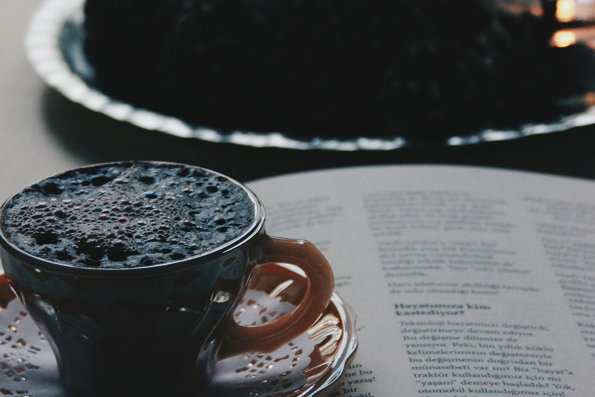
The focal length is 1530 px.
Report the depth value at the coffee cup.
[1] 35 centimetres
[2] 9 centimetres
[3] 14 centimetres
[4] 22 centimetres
1
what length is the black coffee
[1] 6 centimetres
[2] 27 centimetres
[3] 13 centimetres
1
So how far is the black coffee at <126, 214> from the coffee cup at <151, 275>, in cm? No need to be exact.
3 centimetres
